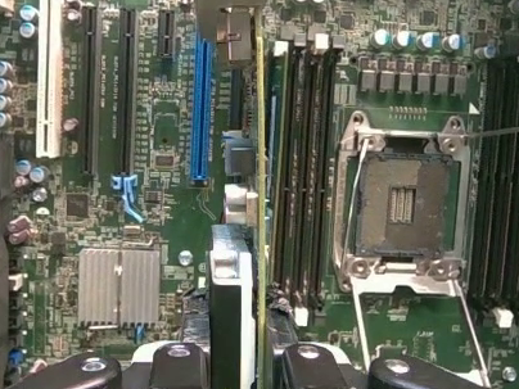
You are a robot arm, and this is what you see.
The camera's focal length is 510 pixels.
the open CPU socket grip opening:
3.1 inches
measured depth of the open CPU socket:
11.2 inches
